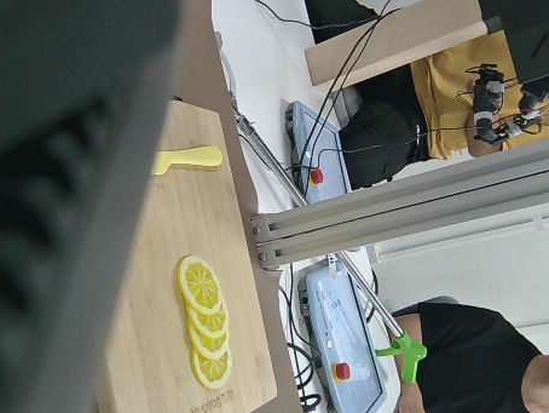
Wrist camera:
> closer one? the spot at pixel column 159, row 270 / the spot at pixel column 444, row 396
The spot at pixel column 159, row 270 is closer to the camera.
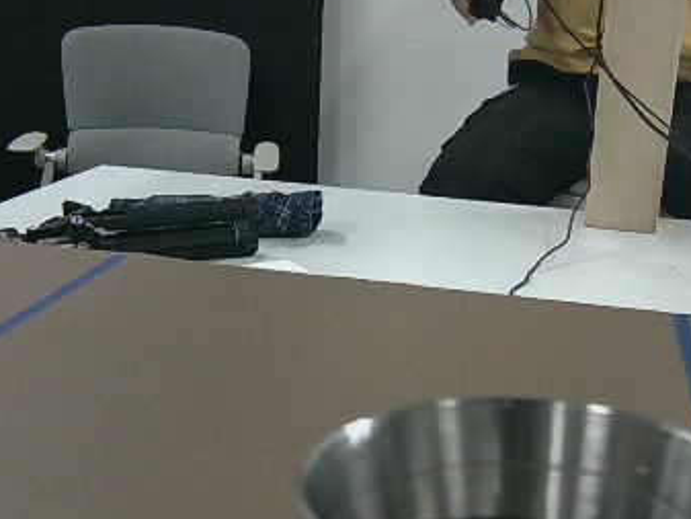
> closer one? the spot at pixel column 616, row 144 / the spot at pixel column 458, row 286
The spot at pixel column 458, row 286 is closer to the camera.
